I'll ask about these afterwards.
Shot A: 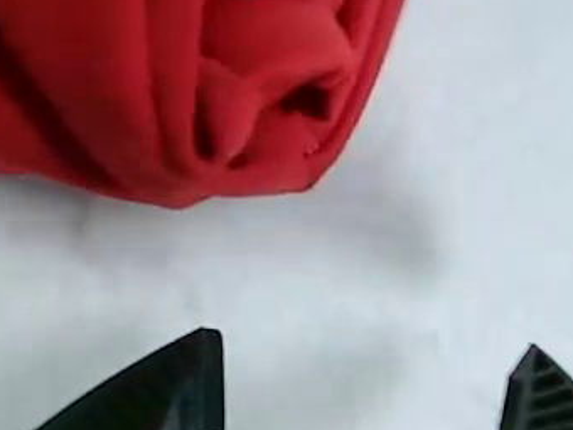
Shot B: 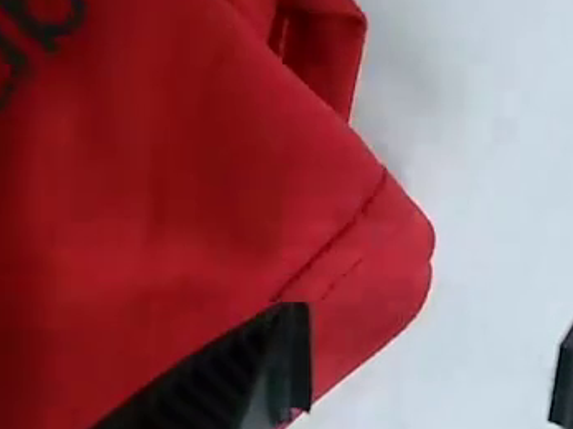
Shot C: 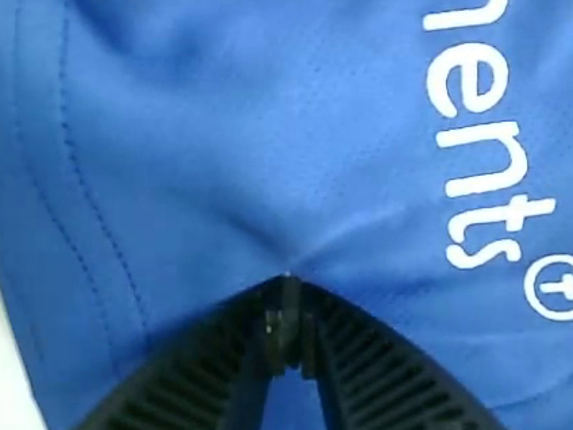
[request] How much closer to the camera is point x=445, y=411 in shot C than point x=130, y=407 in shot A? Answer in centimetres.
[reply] 2.0 cm.
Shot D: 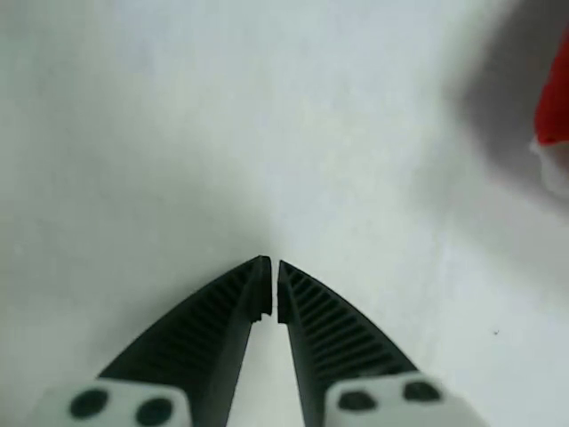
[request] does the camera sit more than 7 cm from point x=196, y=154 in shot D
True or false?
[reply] True.
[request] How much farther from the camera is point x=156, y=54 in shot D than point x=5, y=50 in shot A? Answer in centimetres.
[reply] 3.3 cm.
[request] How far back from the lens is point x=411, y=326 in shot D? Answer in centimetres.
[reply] Approximately 15.9 cm.
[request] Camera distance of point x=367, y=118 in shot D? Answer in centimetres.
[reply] Approximately 15.0 cm.
